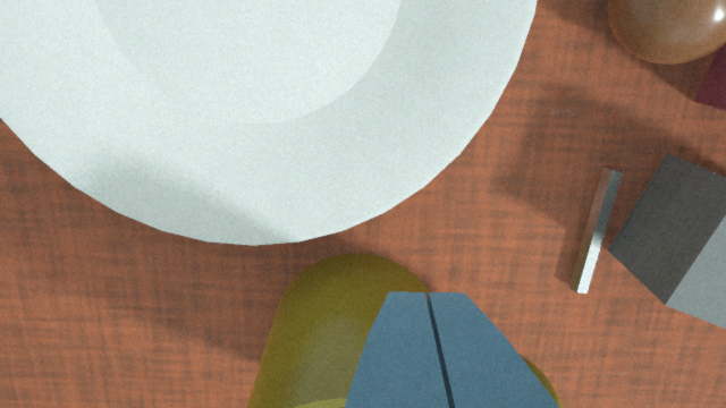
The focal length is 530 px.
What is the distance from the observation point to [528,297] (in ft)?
0.780

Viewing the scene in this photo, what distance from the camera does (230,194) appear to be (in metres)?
0.206

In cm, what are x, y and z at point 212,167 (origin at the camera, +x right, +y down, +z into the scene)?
(-5.9, -1.4, 20.7)

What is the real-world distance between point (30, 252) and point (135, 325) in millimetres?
55

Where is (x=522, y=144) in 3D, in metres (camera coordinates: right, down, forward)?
(0.065, -0.024, 0.215)

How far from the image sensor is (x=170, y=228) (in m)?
0.202

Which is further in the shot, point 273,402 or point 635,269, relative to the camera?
point 635,269

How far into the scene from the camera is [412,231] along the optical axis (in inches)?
8.97

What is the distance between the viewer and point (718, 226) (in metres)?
0.175

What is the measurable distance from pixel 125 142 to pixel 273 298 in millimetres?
91

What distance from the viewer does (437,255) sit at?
0.759ft

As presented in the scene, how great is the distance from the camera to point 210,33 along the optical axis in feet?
0.650

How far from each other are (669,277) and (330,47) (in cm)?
14.9

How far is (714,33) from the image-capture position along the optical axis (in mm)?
163

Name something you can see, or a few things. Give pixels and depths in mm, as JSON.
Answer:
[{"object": "block", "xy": [680, 239], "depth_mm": 190}, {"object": "mug", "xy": [330, 331], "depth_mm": 174}]

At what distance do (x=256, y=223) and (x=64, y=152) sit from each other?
0.075m

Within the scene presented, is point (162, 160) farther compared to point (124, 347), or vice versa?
point (124, 347)

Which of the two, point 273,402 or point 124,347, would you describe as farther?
point 124,347
